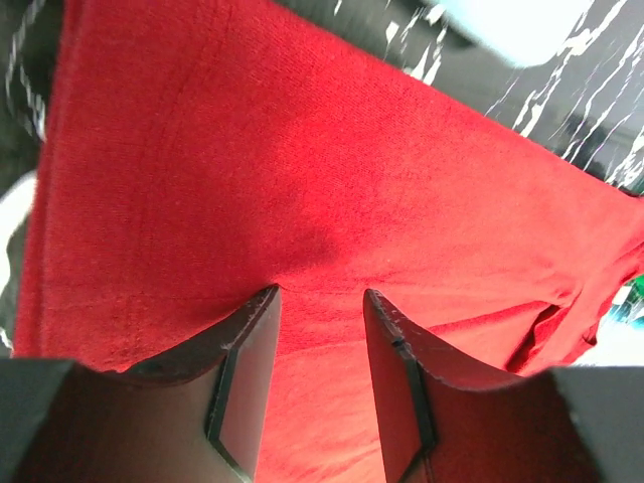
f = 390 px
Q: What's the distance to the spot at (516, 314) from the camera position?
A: 12.6 inches
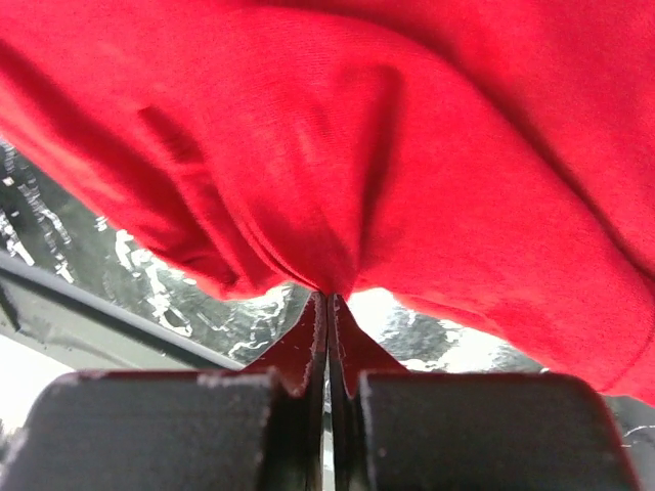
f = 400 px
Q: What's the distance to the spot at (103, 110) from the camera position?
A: 6.4 inches
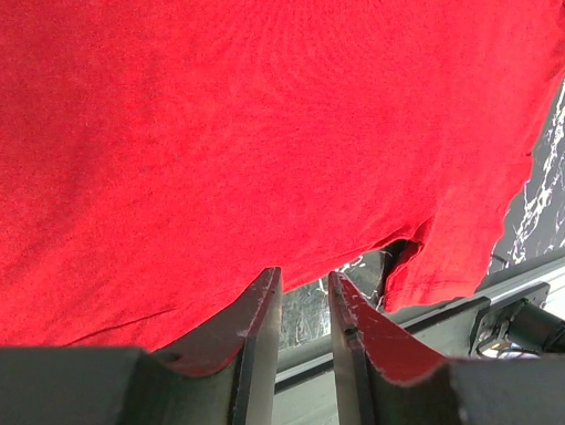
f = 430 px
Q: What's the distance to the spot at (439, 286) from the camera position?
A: 18.2 inches
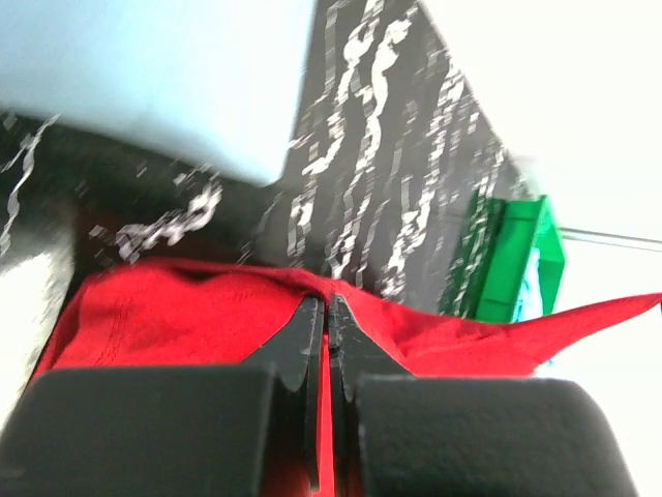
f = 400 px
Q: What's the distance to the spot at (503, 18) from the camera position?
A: 14.8 inches
